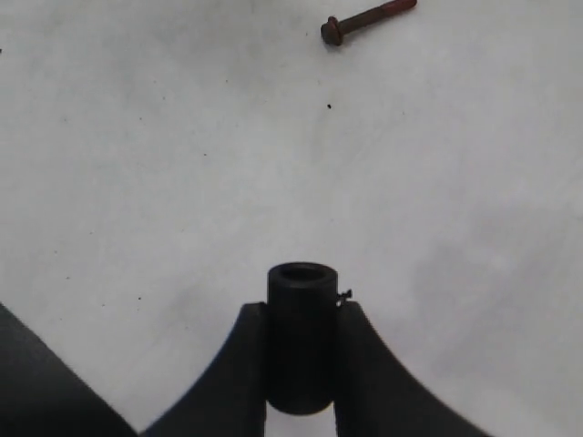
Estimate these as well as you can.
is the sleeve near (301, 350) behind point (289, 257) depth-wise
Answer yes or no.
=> no
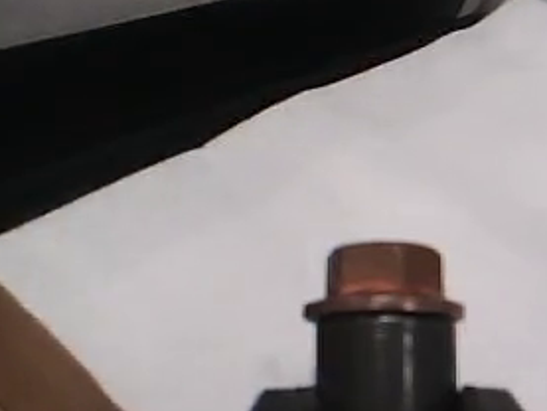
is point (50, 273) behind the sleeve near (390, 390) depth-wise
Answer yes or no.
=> yes
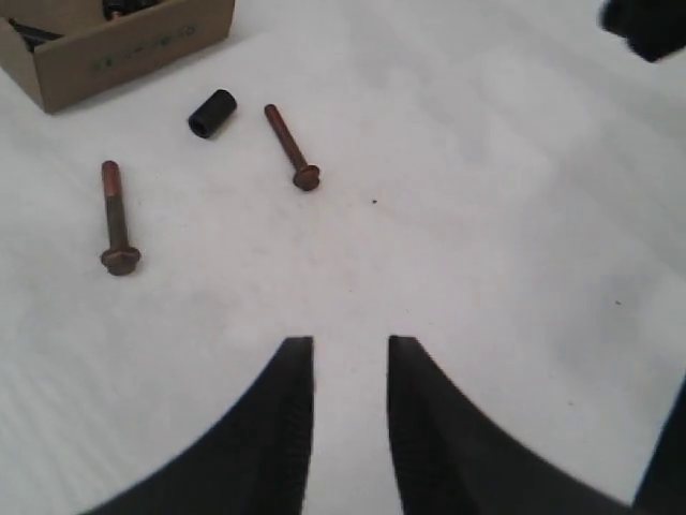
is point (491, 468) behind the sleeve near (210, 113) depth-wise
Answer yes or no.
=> no
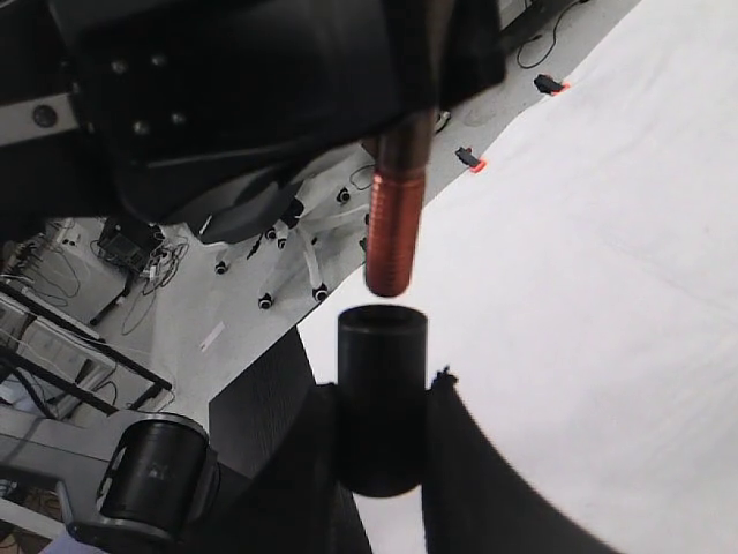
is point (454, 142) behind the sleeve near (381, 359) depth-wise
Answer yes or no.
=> yes
